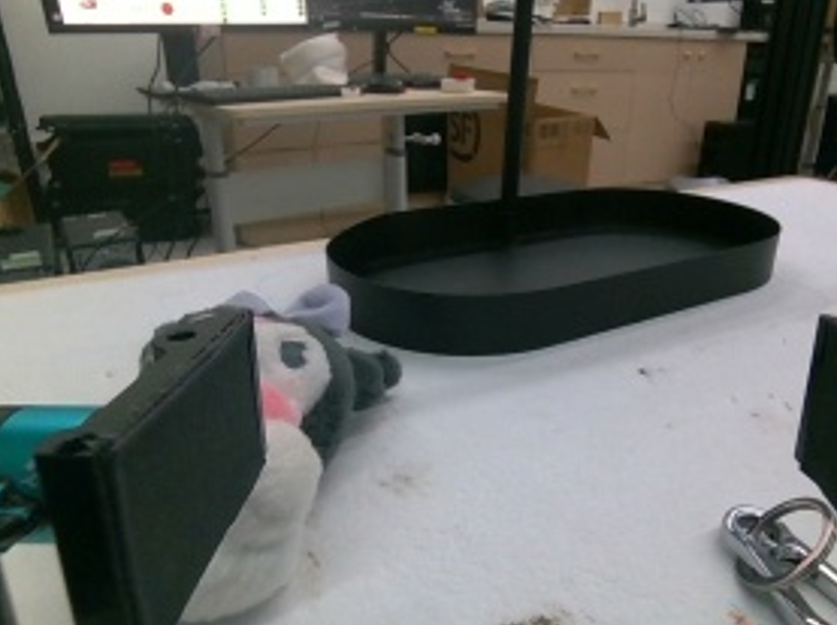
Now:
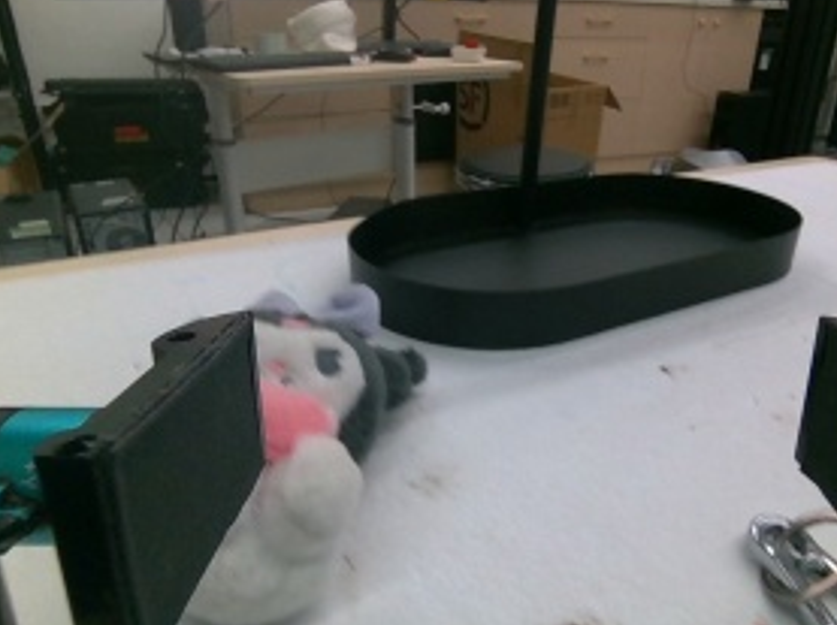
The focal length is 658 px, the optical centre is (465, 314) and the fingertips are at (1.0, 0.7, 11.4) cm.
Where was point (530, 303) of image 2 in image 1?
[510, 310]
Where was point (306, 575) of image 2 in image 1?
[263, 567]
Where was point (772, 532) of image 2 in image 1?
[747, 523]
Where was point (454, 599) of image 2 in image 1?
[420, 593]
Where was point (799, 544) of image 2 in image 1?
[774, 534]
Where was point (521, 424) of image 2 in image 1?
[495, 424]
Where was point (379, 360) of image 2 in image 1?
[349, 360]
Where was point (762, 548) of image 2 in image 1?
[738, 538]
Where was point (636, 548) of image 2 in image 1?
[608, 541]
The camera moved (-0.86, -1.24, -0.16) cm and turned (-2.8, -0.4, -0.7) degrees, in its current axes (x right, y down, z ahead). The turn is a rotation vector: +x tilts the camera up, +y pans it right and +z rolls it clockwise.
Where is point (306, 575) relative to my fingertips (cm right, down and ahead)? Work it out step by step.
Match in image 1: (263, 567)
Lens distortion: small
With the camera's turn undone = (263, 567) rotated by (2.8, 0.4, 0.7) degrees = (269, 528)
Parallax in y = 528 - 575 = -47 px
Pixels from centre = 528 - 314 = 214 px
Depth = (focal length · move down - pixels from centre · move ahead) / parallax = (658 · (-1.24) - 214 · (-0.16)) / (-47) = (-815.92 - (-34.24)) / (-47) = -781.68 / (-47) = 16.6 cm
Right of the camera = (x - centre x) · depth / focal length = (306 - 465) · 16.6 / 658 = -4.0 cm
Down from the camera = (y - centre y) · depth / focal length = (575 - 314) · 16.6 / 658 = 6.6 cm
From the fingertips = (right, down, depth) - fingertips = (-4.0, 6.6, 16.6) - (1.0, 0.7, 11.4) = (-5.0, 5.9, 5.2) cm
Between the fingers? no
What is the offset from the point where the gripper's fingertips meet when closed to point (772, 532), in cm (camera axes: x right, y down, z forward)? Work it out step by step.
Match in image 1: (747, 523)
Lens distortion: small
With the camera's turn undone = (747, 523) rotated by (2.8, 0.4, 0.7) degrees = (746, 492)
Parallax in y = 492 - 532 = -40 px
Pixels from centre = 492 - 314 = 178 px
Depth = (focal length · move down - pixels from centre · move ahead) / parallax = (658 · (-1.24) - 178 · (-0.16)) / (-40) = (-815.92 - (-28.48)) / (-40) = -787.44 / (-40) = 19.7 cm
Right of the camera = (x - centre x) · depth / focal length = (772 - 465) · 19.7 / 658 = 9.2 cm
Down from the camera = (y - centre y) · depth / focal length = (532 - 314) · 19.7 / 658 = 6.5 cm
From the fingertips = (right, down, depth) - fingertips = (9.2, 6.5, 19.7) - (1.0, 0.7, 11.4) = (8.2, 5.8, 8.3) cm
Between the fingers? no
